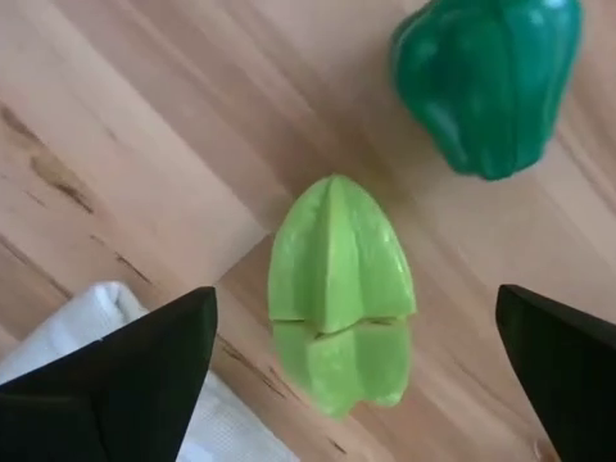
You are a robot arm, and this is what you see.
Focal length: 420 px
distance point x=448, y=152 to the light-green fruit at x=340, y=295	5.4 cm.
point x=256, y=30 to point x=117, y=376 straight line	12.1 cm.
farthest of the light-green fruit at x=340, y=295 and point x=51, y=312	Point x=51, y=312.
point x=580, y=51–point x=51, y=312 distance	23.5 cm.
how much farther point x=580, y=51 is than point x=117, y=376	6.8 cm.
point x=256, y=30 depth estimate	14.3 cm.
point x=424, y=170/point x=448, y=152 farther from lens	Point x=424, y=170.
